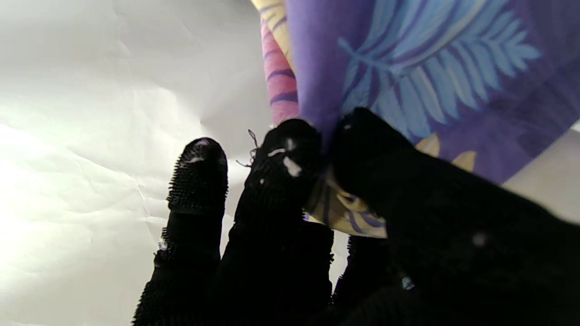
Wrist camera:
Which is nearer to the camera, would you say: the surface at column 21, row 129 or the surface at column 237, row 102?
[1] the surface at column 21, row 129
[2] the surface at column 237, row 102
1
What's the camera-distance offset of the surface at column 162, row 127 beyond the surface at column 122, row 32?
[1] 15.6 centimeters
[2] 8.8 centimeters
2
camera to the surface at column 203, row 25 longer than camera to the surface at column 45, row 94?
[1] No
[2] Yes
2
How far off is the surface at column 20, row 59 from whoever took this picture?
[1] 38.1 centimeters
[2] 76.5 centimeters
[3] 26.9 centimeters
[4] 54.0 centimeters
1
